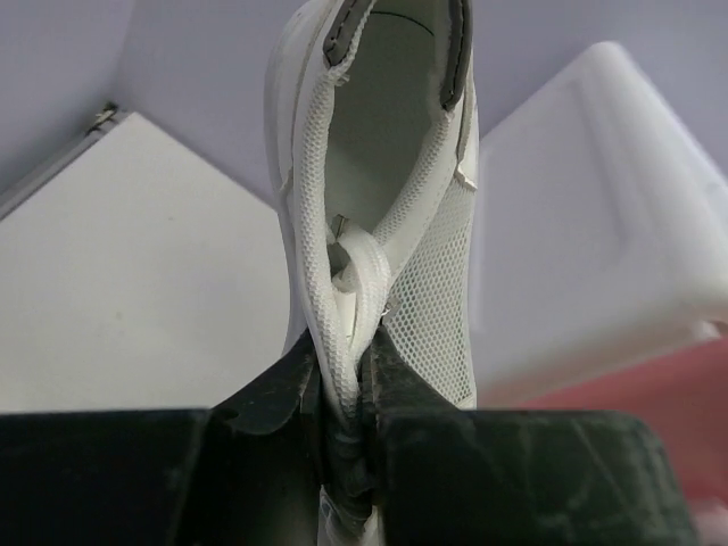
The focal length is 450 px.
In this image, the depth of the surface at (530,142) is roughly 17.8 inches.
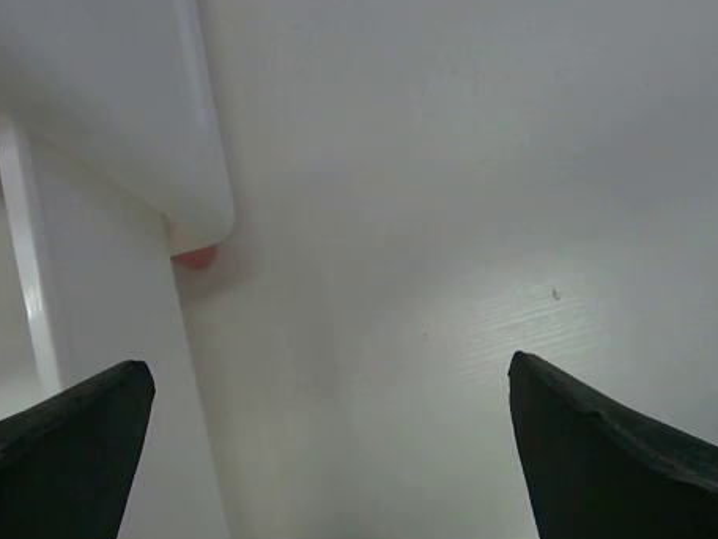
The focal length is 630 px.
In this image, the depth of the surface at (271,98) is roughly 19.0 inches.
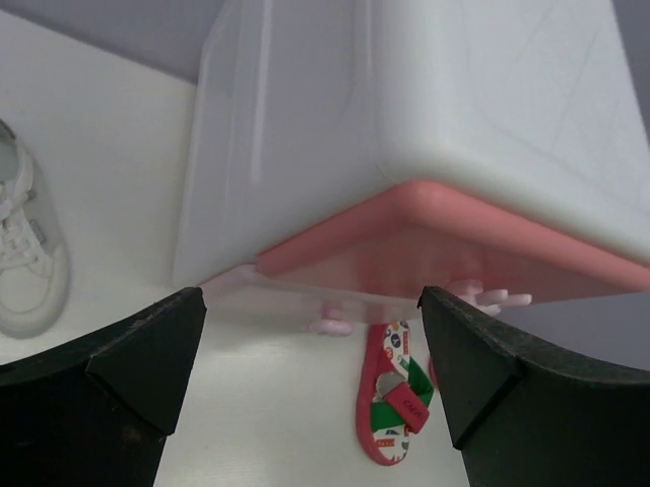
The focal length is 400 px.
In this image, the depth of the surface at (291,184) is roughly 10.5 inches.
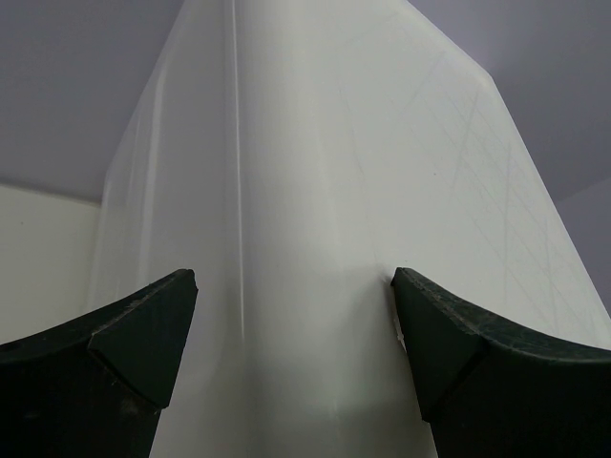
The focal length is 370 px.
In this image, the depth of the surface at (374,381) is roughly 5.1 inches.
